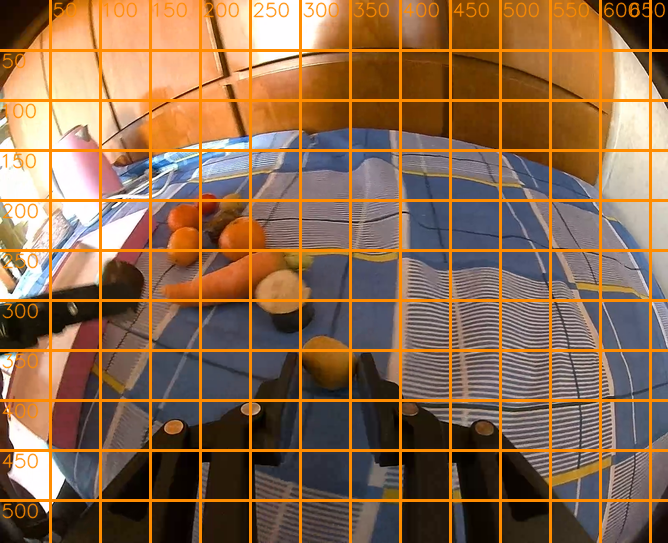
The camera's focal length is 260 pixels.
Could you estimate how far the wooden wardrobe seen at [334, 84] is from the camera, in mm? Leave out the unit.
330

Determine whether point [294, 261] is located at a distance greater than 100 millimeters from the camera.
Yes.

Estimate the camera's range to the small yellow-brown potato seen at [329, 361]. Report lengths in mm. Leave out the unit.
117

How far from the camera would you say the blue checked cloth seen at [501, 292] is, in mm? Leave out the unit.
155

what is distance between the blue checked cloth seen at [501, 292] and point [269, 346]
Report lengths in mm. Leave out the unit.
164

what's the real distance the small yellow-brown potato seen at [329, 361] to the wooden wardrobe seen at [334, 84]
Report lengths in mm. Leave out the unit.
438

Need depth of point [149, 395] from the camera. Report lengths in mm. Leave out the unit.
132

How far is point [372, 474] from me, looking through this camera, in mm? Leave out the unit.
97

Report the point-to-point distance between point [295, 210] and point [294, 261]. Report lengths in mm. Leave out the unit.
100

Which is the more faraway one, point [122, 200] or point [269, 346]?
point [122, 200]

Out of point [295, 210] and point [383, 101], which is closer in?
point [295, 210]

